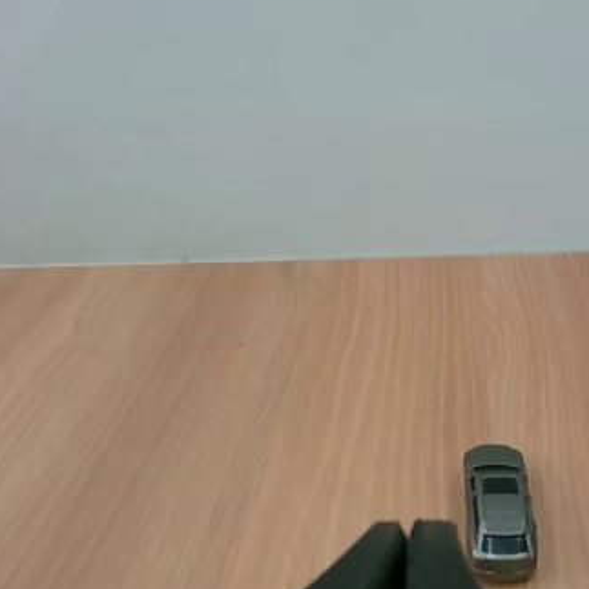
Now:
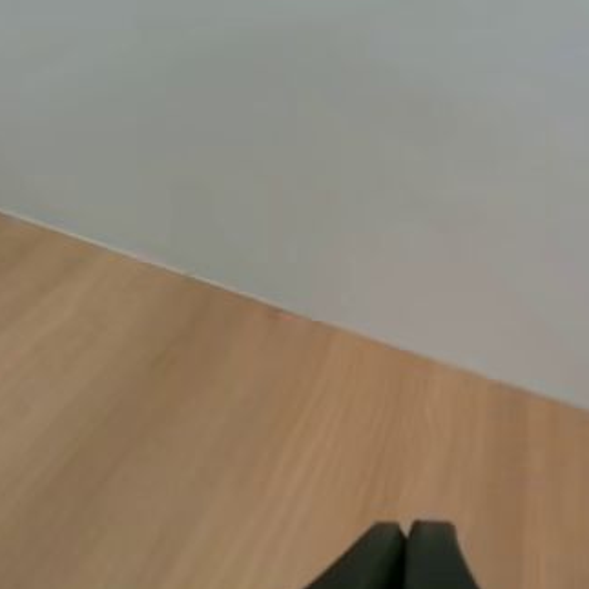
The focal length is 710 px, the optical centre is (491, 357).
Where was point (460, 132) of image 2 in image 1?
out of view
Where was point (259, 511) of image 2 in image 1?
[326, 453]
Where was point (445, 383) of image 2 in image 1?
[500, 273]
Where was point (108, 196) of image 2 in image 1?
[69, 205]
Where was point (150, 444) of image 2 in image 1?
[181, 425]
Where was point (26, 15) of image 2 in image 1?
out of view
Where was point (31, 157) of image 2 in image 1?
out of view
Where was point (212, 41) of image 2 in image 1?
out of view
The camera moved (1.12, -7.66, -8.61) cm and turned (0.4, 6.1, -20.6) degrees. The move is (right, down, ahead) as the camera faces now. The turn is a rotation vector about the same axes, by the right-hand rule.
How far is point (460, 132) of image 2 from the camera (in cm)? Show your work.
In image 1: out of view, so can't triangulate
Depth by eye ≈ 46.9 cm
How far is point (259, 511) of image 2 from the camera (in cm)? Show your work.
In image 1: (326, 453)
Lens distortion: small
Without the rotation = (326, 453) rotated by (-0.4, -6.1, 20.6) degrees = (220, 381)
Shift in y = 381 - 511 = -130 px
Pixels from centre = 381 - 357 = 24 px
Depth = (focal length · move down - pixels from centre · move ahead) / shift = (710 · (-7.66) - 24 · (-8.61)) / (-130) = (-5438.6 - (-206.64)) / (-130) = -5231.96 / (-130) = 40.2 cm
